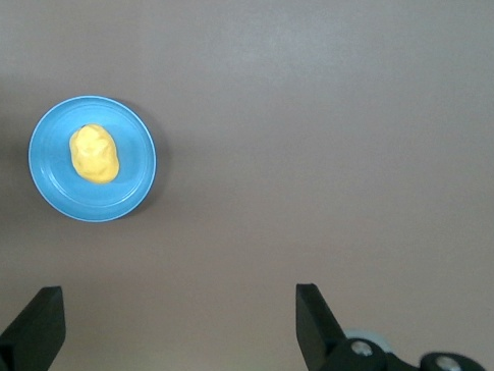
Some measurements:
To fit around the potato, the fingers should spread 64mm.
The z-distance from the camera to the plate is 619mm.
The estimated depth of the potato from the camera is 571mm.
